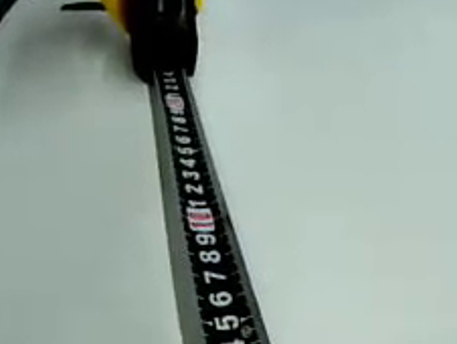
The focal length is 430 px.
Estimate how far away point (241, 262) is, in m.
0.170
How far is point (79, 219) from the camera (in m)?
0.180
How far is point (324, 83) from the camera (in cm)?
28.3
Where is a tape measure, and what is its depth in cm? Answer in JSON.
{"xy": [225, 336], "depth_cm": 14.6}
